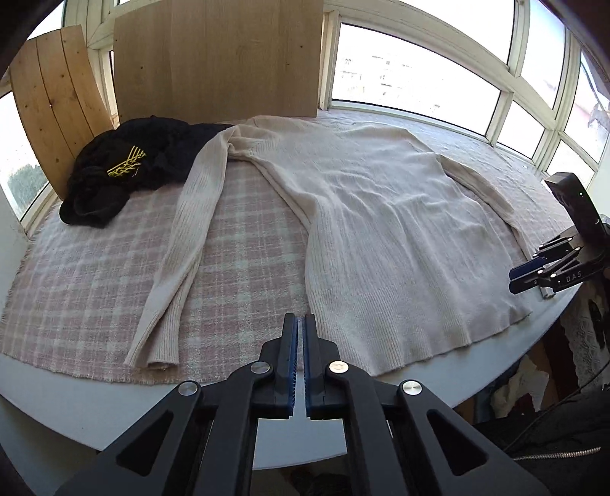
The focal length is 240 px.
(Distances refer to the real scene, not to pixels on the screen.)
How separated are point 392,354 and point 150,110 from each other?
2.362ft

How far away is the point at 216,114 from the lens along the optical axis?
0.509 metres

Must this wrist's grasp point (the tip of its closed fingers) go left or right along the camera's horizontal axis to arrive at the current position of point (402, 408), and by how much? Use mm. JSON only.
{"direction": "right", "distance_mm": 34}

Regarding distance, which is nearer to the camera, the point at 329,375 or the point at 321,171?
the point at 329,375

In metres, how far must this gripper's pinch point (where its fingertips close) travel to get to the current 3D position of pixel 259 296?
0.110

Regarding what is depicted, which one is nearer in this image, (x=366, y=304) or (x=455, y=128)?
(x=366, y=304)

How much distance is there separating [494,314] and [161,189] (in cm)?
53.4

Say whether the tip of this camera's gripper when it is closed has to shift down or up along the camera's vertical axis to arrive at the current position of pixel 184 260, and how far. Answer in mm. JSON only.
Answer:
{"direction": "up", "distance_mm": 32}

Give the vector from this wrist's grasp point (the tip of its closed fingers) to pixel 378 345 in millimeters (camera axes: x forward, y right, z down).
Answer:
(77, 73, 50)

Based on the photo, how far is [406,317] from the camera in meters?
0.223

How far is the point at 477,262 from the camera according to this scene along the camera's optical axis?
277 mm

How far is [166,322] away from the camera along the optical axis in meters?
0.185

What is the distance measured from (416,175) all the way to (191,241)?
417 mm

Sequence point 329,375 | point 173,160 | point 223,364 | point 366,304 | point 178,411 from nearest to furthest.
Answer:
point 178,411 < point 329,375 < point 223,364 < point 366,304 < point 173,160

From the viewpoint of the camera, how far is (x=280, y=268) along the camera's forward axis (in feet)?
0.844

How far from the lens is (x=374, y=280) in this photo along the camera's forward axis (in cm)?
24.5

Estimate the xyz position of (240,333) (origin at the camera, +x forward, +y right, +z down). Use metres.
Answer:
(0.202, -0.057, 0.069)

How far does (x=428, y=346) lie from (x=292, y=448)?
6.36 inches

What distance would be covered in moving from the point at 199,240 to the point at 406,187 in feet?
1.121

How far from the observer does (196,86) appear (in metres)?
0.428

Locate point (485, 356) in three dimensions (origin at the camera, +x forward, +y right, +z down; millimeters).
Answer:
(197, 218, 117)

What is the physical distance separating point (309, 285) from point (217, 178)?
22.3 centimetres

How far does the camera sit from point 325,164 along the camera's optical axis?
1.318 ft

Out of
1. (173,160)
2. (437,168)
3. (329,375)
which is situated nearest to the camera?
(329,375)

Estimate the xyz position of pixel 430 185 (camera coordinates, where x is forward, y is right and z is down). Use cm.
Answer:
(39.0, 24.8, -13.9)

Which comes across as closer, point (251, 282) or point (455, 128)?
point (251, 282)

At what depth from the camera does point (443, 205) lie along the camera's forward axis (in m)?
0.342
